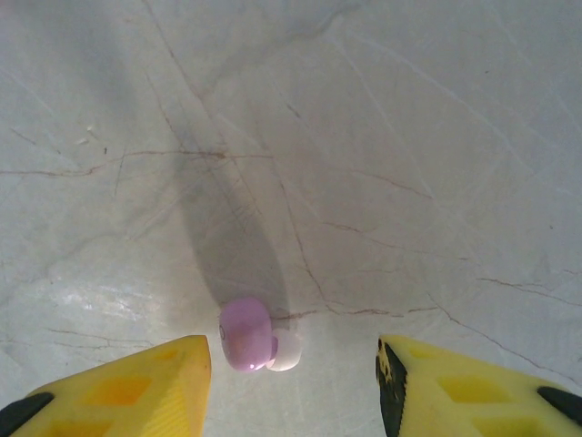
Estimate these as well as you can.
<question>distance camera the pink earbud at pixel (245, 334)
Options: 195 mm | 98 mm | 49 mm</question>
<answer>98 mm</answer>
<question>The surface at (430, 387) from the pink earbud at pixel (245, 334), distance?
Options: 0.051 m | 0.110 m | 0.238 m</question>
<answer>0.051 m</answer>
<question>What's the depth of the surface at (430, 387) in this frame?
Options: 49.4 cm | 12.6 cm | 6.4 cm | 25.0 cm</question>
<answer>6.4 cm</answer>
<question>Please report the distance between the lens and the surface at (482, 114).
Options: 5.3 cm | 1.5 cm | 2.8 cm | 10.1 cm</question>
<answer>10.1 cm</answer>
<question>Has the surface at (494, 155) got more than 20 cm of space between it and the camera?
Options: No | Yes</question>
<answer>No</answer>
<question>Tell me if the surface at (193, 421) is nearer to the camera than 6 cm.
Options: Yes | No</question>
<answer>No</answer>
